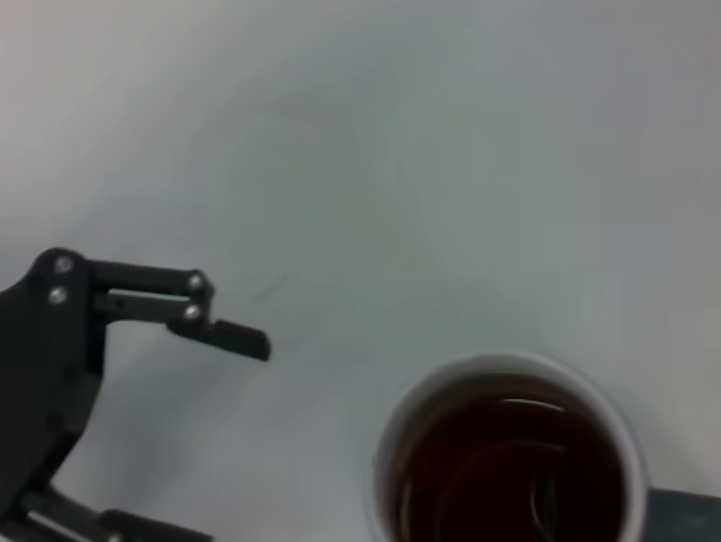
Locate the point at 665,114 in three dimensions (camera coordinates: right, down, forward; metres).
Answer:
(0.129, -0.066, 0.391)

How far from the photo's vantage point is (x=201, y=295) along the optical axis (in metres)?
0.287

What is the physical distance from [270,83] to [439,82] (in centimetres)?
8.0

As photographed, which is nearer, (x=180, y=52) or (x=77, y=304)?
(x=77, y=304)

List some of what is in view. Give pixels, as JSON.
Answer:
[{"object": "liquid", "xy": [554, 535]}]

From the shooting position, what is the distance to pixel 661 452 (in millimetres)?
343

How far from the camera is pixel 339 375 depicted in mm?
378

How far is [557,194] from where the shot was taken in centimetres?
38.8

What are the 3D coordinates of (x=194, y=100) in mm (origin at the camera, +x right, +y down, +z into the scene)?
(-79, -81, 442)

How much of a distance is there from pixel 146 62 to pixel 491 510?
27.3 centimetres

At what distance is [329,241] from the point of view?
0.401 meters

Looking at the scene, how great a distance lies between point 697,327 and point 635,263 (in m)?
0.034

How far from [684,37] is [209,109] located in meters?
0.217

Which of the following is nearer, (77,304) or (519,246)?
(77,304)

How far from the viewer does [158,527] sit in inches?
11.00

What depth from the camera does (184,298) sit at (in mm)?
288

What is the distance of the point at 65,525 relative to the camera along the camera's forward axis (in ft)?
0.893

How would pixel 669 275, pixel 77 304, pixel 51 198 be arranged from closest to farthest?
pixel 77 304 < pixel 669 275 < pixel 51 198
